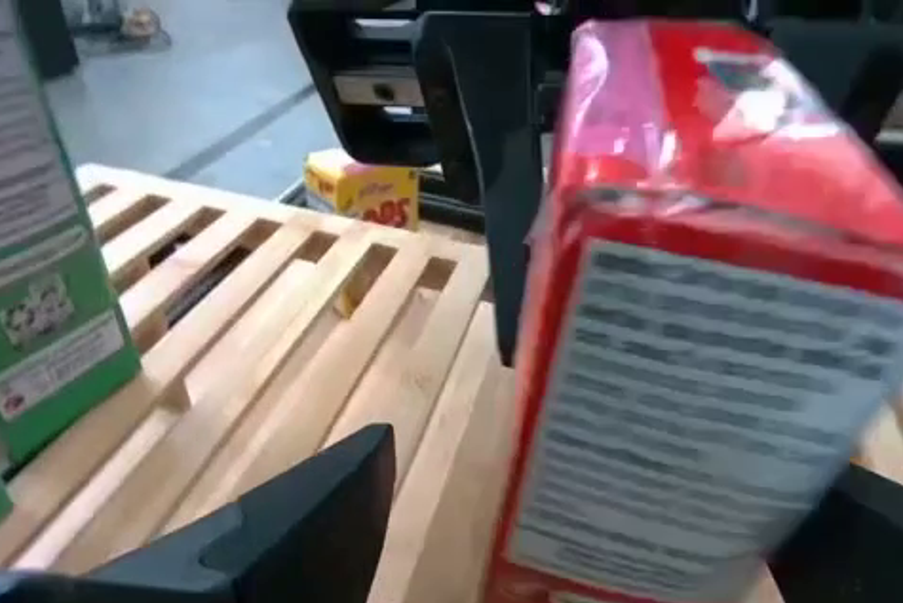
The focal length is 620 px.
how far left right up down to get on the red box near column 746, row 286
1.2 cm right, then 4.0 cm up
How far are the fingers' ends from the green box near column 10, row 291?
13.6 cm
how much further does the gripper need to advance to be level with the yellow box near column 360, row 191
35.8 cm
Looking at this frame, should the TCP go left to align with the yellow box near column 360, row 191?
yes
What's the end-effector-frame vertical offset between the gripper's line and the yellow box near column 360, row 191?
1.0 cm up
